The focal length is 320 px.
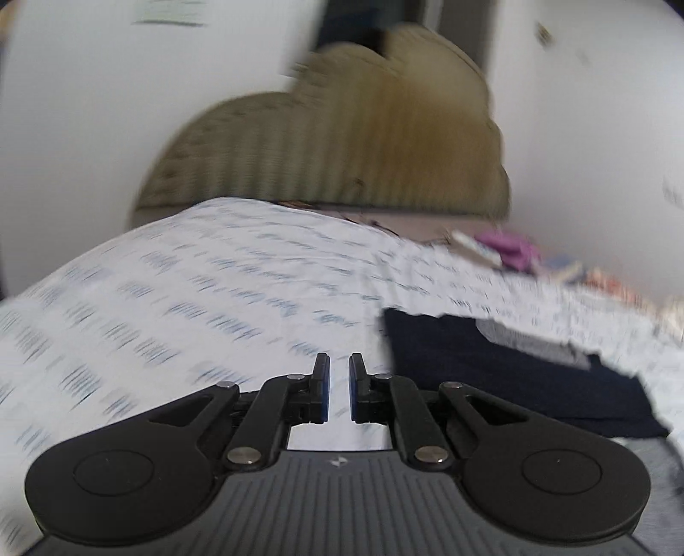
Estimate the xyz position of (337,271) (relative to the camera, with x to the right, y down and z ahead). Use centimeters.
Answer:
(-0.2, -1.8, 45.4)

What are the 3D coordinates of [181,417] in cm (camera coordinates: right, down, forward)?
(-4.3, 3.6, 7.3)

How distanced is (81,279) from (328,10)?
1.023m

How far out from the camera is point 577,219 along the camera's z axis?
1.521 metres

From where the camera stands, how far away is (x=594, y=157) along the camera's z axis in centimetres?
137.2

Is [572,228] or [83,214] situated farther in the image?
[572,228]

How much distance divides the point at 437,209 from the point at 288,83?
869 millimetres

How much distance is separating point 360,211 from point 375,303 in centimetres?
74.6

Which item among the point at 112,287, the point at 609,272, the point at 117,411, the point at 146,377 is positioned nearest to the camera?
the point at 117,411

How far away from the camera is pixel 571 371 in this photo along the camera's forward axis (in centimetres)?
32.4

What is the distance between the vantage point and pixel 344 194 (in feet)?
3.321

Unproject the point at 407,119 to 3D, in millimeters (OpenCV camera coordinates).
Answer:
(244, -587, 1010)

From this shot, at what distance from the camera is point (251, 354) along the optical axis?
0.257 m

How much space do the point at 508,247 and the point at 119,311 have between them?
1.020 meters

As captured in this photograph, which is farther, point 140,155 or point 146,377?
point 140,155

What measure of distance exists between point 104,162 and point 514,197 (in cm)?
214.4

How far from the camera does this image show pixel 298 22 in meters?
0.668

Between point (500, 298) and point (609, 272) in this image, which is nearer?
point (500, 298)

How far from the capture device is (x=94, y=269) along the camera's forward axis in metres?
0.292

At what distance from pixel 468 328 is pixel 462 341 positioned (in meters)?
0.037

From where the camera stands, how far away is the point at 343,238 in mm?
582

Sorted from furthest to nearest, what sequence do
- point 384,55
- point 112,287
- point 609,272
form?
point 609,272 → point 384,55 → point 112,287

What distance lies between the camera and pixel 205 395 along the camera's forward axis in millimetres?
82
